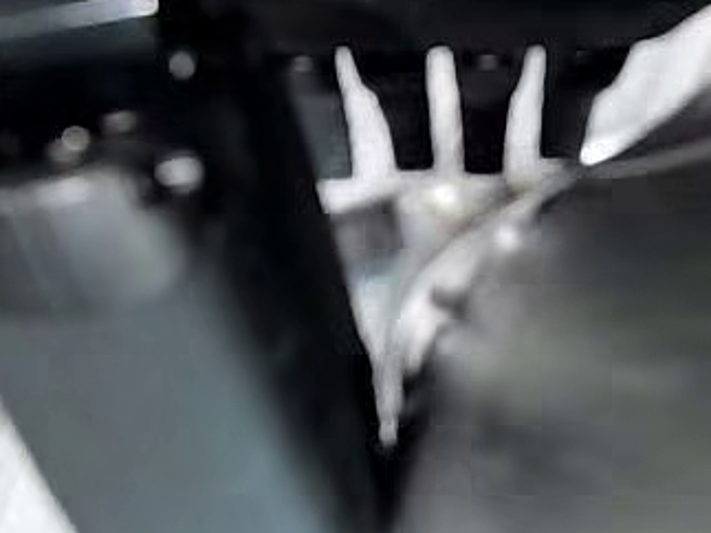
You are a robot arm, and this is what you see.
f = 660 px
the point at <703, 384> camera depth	2.3 inches
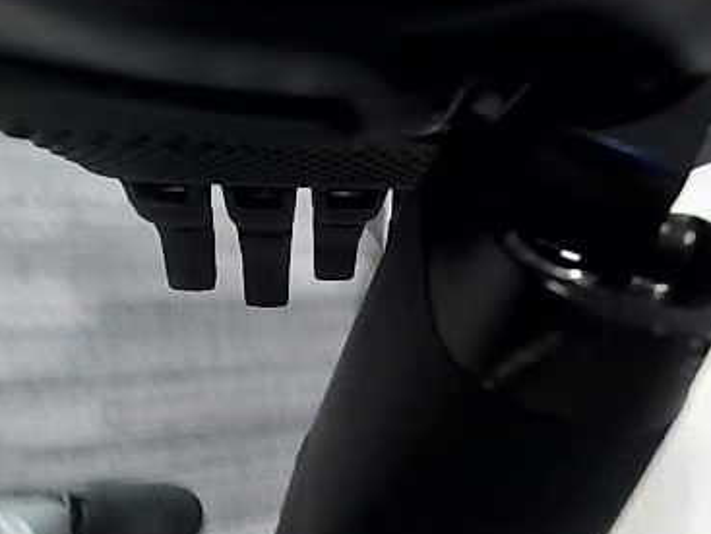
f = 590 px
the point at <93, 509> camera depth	19.9 inches
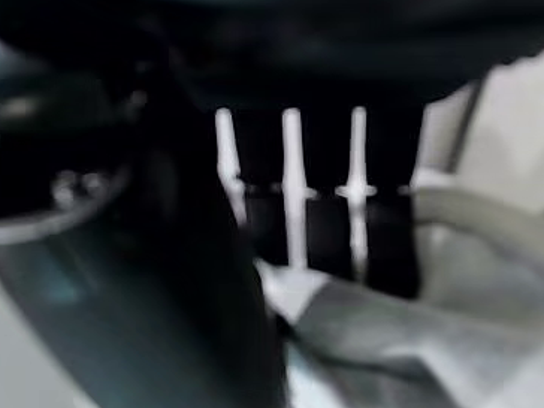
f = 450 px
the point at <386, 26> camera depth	2.1 inches
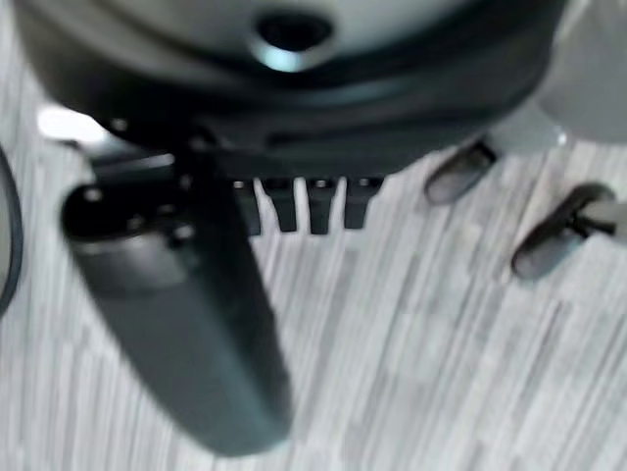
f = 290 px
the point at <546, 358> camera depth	21.9 inches
